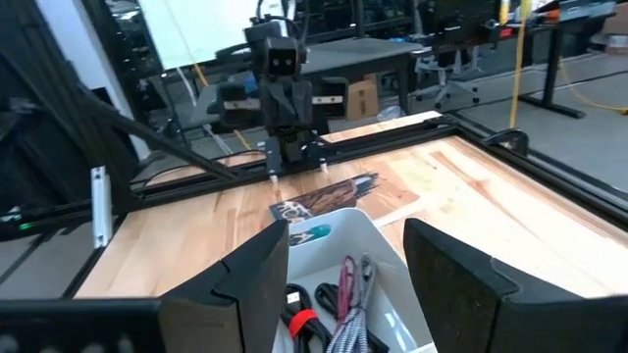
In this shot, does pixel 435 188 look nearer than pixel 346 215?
No

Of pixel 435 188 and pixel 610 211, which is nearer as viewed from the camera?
pixel 610 211

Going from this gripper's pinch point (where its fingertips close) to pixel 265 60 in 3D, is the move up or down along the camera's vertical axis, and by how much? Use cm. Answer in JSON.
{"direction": "up", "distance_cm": 18.7}

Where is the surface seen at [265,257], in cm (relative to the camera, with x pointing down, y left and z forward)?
(1.9, 1.3, 7.6)

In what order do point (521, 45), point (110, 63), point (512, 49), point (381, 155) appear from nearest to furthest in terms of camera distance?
point (381, 155) → point (521, 45) → point (110, 63) → point (512, 49)

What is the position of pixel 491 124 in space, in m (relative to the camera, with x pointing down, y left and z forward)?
(-0.476, -1.504, 2.831)

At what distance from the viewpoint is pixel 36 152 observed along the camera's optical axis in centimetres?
214.9

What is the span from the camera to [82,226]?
25.31 inches

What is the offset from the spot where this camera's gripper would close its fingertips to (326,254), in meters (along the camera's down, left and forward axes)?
(0.079, 0.004, 0.297)

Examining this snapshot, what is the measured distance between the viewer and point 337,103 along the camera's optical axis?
48.7cm

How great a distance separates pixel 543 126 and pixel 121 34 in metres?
3.84

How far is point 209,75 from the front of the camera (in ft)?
9.13

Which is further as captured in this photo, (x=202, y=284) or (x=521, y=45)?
(x=521, y=45)

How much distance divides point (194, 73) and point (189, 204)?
2.47 m

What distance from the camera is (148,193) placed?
2.225ft

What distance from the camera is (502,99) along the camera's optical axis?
128.91 inches

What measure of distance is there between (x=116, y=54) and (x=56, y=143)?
1.20 m

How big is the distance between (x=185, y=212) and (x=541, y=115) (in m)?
3.20

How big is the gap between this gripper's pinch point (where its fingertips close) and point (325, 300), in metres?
0.29

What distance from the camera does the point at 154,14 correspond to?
8.293ft

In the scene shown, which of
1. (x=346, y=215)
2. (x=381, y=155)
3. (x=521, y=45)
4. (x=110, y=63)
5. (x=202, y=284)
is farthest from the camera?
(x=110, y=63)

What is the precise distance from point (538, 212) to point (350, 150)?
371mm

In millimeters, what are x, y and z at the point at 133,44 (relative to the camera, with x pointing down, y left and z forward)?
(-1272, 1791, 3035)

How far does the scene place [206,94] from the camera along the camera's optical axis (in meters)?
1.25

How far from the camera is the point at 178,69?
108.25 inches

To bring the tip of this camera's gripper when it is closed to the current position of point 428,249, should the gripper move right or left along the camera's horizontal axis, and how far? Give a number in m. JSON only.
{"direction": "right", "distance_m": 0.018}

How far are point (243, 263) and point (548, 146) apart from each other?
9.223 feet
